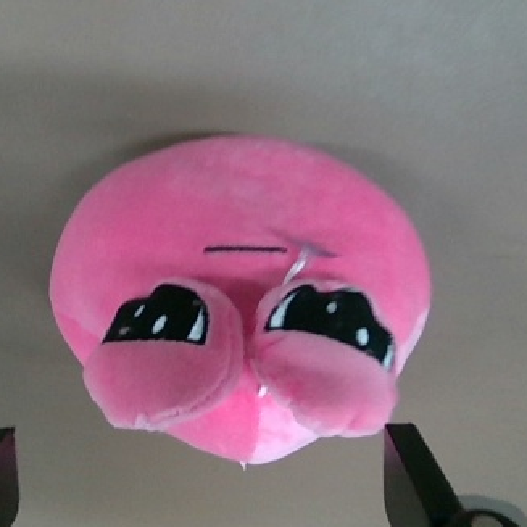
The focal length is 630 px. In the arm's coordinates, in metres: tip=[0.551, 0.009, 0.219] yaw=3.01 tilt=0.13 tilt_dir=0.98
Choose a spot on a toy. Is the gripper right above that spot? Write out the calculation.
Toy: at (240, 289)
Spot straight below the gripper: (214, 363)
Gap right in the image ~ 0.007 m
Gap up in the image ~ 0.010 m
Image right, in the arm's axes = (cos(yaw), sin(yaw)) = (cos(3.01), sin(3.01)) = (-0.991, 0.131)
Image up, in the arm's axes = (-sin(yaw), cos(yaw)) = (-0.131, -0.991)
Move = gap right * image right + gap up * image up = 0.007 * (-0.991, 0.131) + 0.010 * (-0.131, -0.991) = (-0.008, -0.009) m
New position = tip + move = (0.551, 0.009) + (-0.008, -0.009) = (0.543, 0.000) m
Length of the move = sqrt((-0.008)**2 + (-0.009)**2) = 0.012 m
Lined up (within 0.02 m)? 0.012 < 0.02, so yes
